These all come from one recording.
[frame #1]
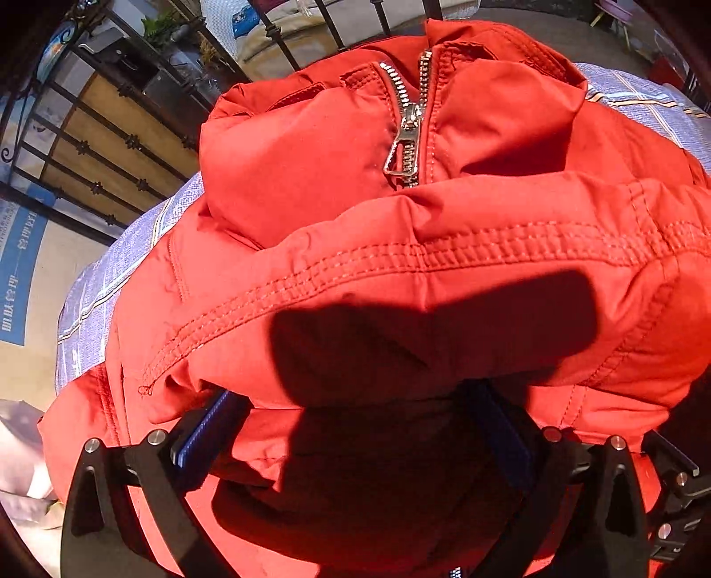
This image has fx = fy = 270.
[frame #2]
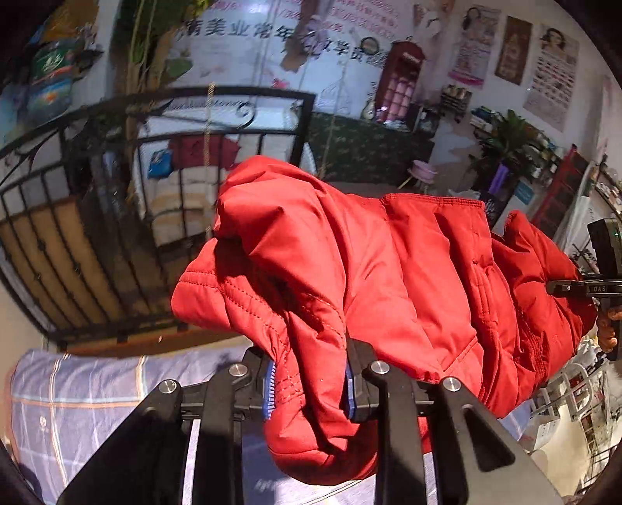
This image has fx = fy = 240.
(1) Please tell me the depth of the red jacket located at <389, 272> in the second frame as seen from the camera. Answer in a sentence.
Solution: The camera is 6.0 inches from the red jacket located at <389, 272> in the second frame.
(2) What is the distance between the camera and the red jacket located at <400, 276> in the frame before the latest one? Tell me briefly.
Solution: Somewhere near 2.6 inches.
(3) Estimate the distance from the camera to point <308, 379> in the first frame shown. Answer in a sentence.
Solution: I'd say 3.1 inches.
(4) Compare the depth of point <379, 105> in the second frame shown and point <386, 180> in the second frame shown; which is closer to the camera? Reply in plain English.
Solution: Point <379, 105> in the second frame shown, by the look of it.
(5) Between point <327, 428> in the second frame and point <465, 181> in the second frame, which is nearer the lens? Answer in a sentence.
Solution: It looks like point <327, 428> in the second frame is nearer.
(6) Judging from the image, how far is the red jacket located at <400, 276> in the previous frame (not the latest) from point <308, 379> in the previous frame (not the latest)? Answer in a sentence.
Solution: I'd say 1.6 inches.
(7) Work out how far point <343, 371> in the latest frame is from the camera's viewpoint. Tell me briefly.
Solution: Maybe 3.2 inches.
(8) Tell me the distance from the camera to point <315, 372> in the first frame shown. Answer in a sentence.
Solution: It's 3.1 inches away.
